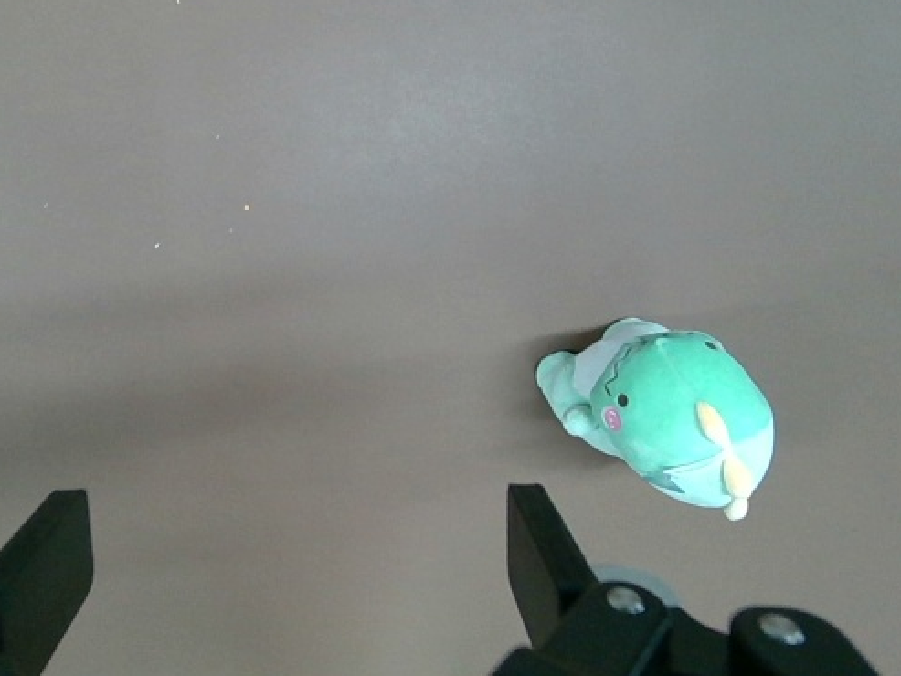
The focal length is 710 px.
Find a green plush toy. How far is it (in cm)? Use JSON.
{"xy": [660, 399], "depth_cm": 43.1}
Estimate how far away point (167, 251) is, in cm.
59.1
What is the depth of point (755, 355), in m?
0.603
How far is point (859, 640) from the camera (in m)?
0.624
